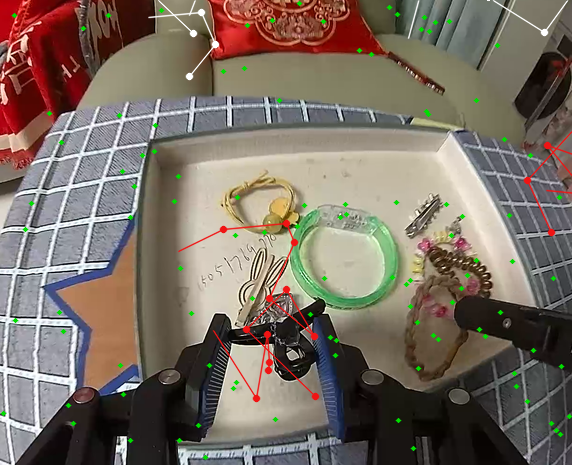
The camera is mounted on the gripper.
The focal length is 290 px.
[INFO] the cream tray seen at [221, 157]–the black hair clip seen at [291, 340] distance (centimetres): 17
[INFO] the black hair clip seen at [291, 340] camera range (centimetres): 11
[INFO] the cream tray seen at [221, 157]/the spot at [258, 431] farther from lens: cream tray seen at [221, 157]
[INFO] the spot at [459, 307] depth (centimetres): 14
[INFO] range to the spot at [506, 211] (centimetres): 26
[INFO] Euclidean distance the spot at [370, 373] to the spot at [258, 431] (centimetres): 10
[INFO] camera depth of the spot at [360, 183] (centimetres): 24
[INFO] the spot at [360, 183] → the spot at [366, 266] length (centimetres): 8
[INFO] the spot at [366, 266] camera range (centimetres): 20
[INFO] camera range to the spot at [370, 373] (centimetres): 8
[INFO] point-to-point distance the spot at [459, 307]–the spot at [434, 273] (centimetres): 6
